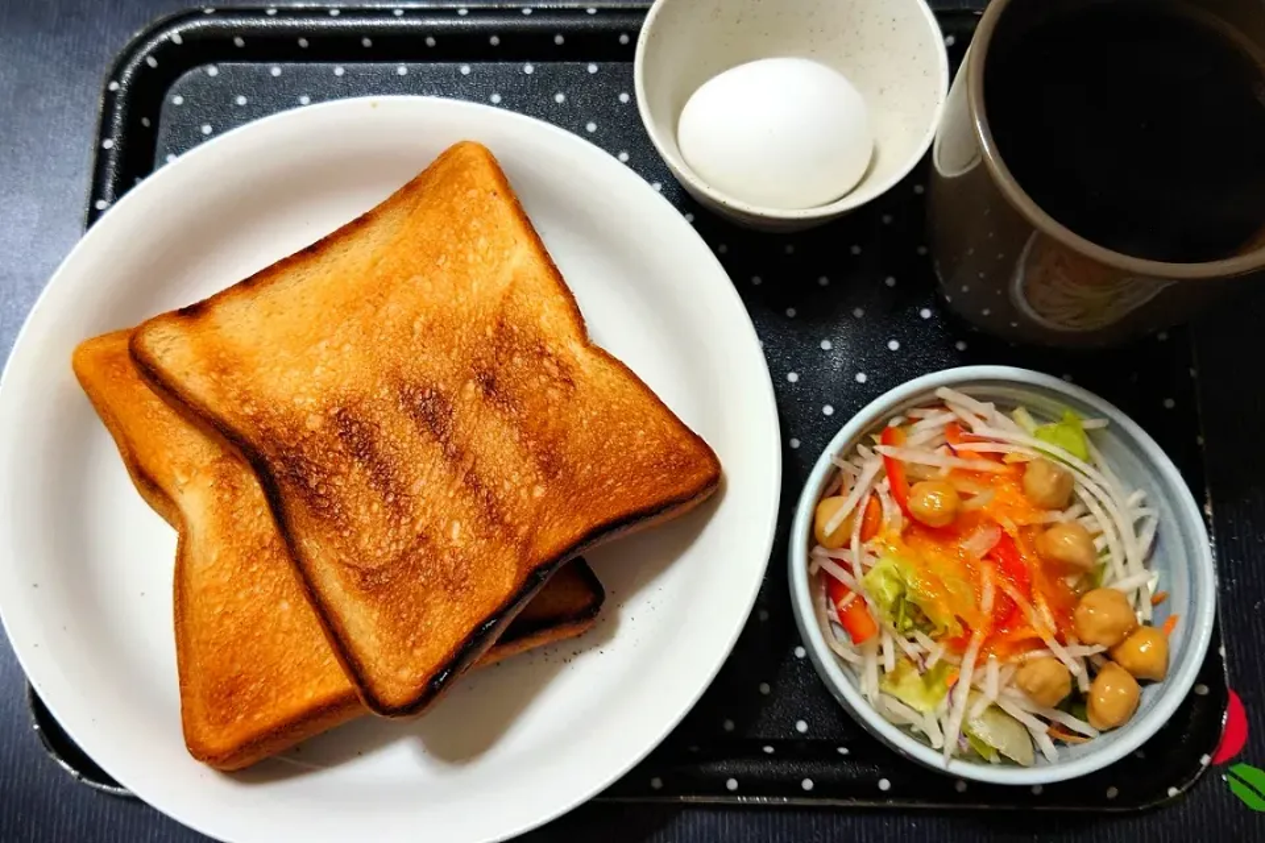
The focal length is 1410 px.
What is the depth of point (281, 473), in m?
0.414
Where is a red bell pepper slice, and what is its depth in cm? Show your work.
Location: (1011, 576)
Edges: (1006, 625), (1008, 534)
Size in pixels = sqrt((1008 - 1006)^2 + (625 - 534)^2) = 91 px
Real size: about 2.6 cm
Depth = focal length * real size / size in pixels = 1410 * 2.6 / 91 = 40.3 cm
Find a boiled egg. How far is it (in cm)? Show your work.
Location: (776, 135)
Edges: (679, 129), (871, 137)
Size in pixels = sqrt((871 - 679)^2 + (137 - 129)^2) = 192 px
Real size: about 5.7 cm
Depth = focal length * real size / size in pixels = 1410 * 5.7 / 192 = 41.9 cm
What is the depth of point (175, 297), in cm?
44.4
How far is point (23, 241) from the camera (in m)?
0.469
